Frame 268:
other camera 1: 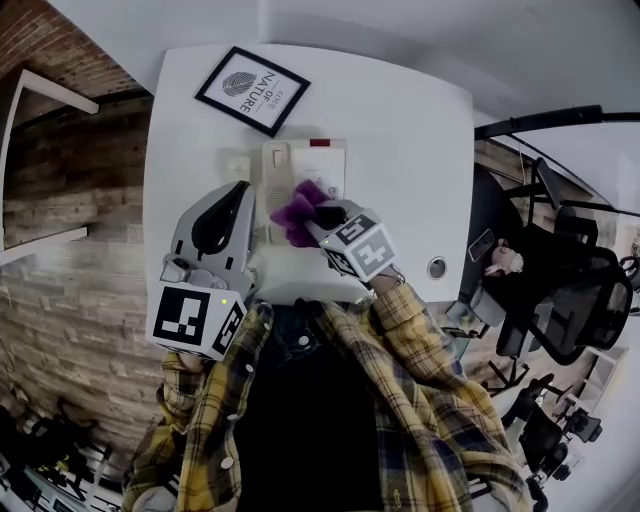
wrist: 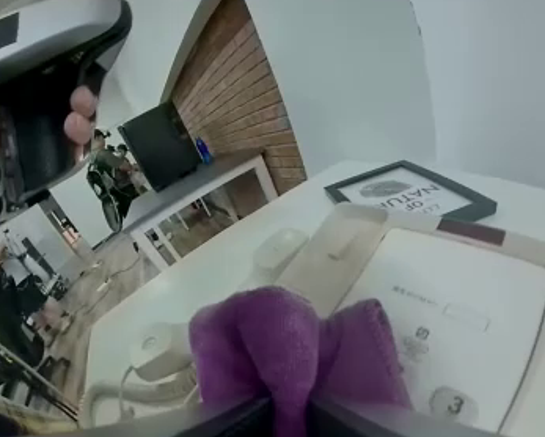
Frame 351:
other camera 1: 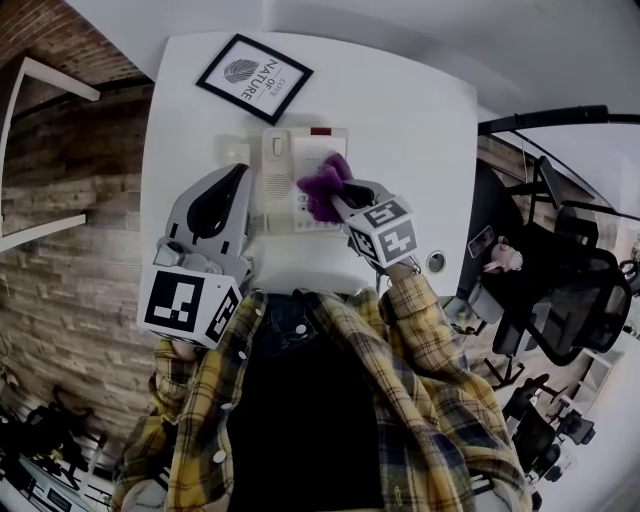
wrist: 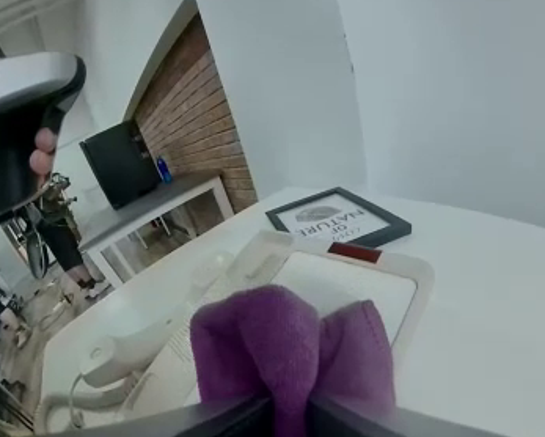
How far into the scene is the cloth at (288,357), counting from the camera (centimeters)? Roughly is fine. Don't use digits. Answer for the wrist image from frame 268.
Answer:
nine centimetres
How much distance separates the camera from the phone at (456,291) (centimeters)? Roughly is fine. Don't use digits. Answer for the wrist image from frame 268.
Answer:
nine centimetres
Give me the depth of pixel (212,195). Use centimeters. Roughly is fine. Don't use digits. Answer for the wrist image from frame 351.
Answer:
one hundred fifty-six centimetres
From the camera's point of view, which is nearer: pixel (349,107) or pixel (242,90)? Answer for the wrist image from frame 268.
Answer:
pixel (349,107)
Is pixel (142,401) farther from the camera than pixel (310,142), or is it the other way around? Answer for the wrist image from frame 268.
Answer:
pixel (310,142)
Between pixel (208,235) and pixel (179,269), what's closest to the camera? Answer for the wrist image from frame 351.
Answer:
pixel (179,269)
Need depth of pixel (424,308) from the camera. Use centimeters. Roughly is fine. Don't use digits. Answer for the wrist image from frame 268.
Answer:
ten centimetres
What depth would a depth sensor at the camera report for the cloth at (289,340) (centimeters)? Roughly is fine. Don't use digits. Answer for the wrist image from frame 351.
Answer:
nine centimetres
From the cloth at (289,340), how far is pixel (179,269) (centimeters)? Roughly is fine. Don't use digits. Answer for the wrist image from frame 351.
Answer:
thirty-two centimetres
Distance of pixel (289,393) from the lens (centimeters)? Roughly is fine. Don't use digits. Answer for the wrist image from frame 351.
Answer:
eight centimetres
